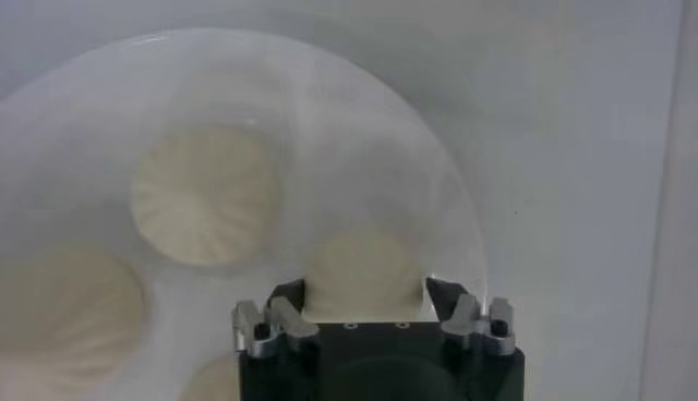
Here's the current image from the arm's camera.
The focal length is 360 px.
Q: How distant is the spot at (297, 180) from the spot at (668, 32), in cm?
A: 33.9
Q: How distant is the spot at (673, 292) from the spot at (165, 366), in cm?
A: 40.7
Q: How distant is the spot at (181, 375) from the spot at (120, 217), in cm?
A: 10.1
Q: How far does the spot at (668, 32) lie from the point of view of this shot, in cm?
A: 30.3
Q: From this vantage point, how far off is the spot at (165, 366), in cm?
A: 21.3
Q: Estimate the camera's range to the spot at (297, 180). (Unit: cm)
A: 22.7
